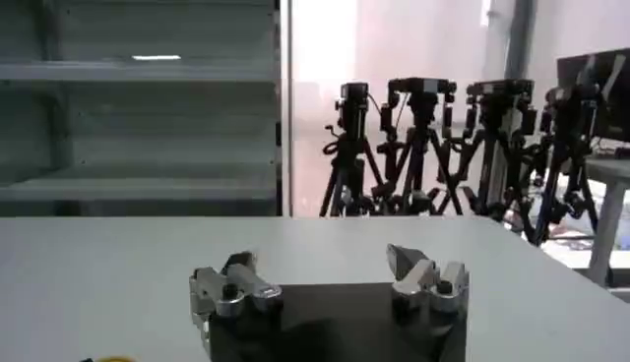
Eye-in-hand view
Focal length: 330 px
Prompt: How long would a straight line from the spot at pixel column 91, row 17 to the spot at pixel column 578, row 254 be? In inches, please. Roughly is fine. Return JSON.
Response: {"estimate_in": 101}

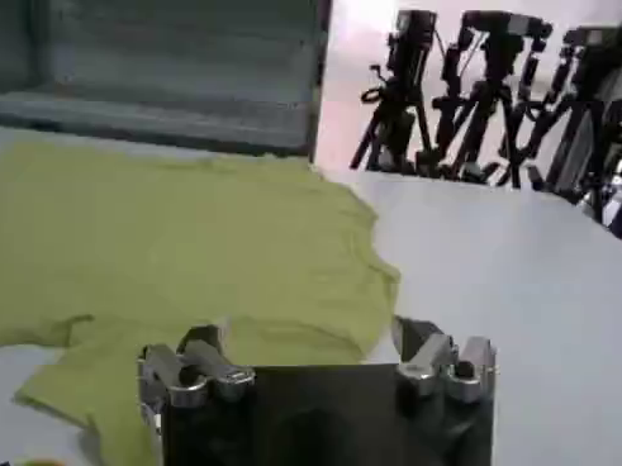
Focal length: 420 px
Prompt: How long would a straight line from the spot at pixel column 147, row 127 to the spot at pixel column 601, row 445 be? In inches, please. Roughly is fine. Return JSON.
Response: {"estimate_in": 45}

